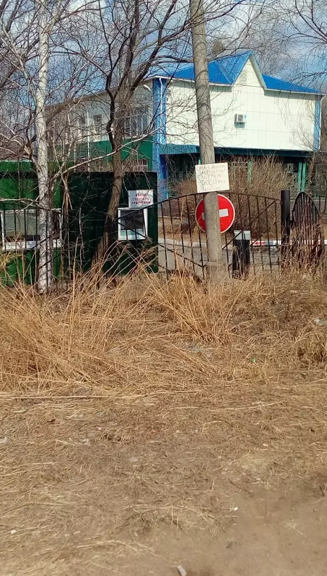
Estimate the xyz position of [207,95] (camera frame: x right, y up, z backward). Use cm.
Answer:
(55, 244, -663)

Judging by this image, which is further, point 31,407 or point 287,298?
point 287,298

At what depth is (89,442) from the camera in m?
3.59

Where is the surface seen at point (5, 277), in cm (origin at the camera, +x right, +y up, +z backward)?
(-198, 14, -678)

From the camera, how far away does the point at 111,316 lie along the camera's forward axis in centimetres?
539

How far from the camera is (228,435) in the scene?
11.9ft

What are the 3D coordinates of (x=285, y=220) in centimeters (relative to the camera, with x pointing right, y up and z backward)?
(180, 100, -781)

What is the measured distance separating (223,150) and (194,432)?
2092cm

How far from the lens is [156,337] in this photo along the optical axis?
16.9ft

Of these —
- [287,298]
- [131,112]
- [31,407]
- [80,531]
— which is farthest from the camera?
[131,112]

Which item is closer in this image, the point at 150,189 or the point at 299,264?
the point at 299,264

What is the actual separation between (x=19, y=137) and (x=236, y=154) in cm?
2085

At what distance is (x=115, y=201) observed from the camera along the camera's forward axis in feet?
25.4

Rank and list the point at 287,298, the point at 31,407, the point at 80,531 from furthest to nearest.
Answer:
the point at 287,298
the point at 31,407
the point at 80,531

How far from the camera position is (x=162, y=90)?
303 inches

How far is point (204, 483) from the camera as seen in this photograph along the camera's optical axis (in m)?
3.10

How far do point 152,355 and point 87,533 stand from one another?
86.7 inches

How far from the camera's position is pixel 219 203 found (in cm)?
700

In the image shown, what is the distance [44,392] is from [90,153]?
15.8 feet

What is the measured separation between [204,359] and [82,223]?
3.94 meters

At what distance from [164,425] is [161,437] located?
15cm

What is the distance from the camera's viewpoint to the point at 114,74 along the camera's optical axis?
7.02m
